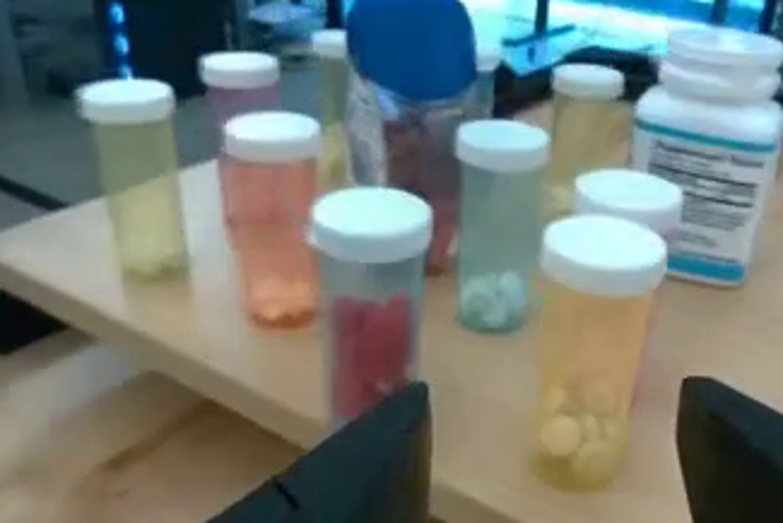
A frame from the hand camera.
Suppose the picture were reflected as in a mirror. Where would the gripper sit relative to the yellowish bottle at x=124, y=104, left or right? left
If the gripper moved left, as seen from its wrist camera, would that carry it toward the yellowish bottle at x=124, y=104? yes
